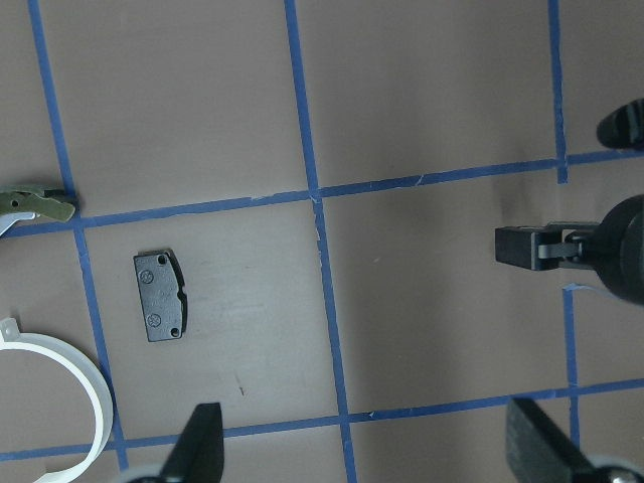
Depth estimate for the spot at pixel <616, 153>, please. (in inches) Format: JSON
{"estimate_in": 17.8}
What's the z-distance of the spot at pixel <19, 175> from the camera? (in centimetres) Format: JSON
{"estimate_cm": 45.8}
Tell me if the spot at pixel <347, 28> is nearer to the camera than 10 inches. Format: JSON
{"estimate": false}
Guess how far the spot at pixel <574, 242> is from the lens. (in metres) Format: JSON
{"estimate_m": 0.327}
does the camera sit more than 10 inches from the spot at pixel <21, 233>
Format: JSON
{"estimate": true}
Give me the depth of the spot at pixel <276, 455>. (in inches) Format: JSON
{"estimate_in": 19.6}
